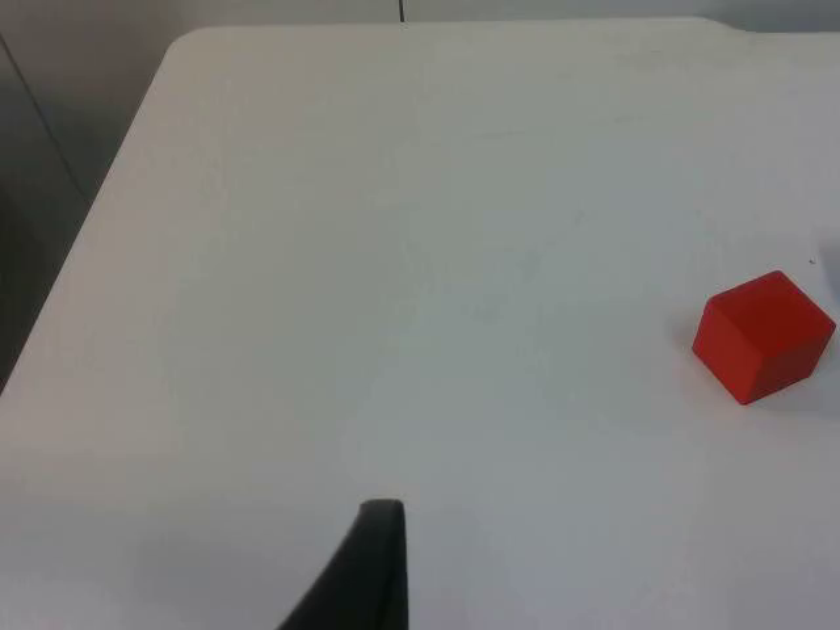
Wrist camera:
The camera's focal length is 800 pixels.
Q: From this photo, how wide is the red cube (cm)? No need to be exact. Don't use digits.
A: seven centimetres
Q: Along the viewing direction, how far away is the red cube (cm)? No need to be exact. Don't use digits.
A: forty-four centimetres
